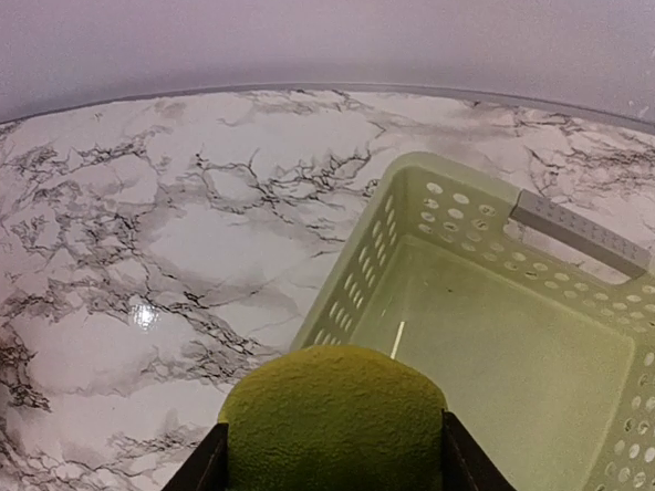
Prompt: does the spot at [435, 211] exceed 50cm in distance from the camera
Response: nope

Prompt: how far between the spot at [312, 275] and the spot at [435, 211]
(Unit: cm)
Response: 9.4cm

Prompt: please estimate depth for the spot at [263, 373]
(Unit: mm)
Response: 85mm

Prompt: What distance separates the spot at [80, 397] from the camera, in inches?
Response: 9.9in

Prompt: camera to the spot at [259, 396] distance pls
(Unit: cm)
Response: 8.0cm

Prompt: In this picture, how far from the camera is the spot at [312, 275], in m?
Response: 0.257m

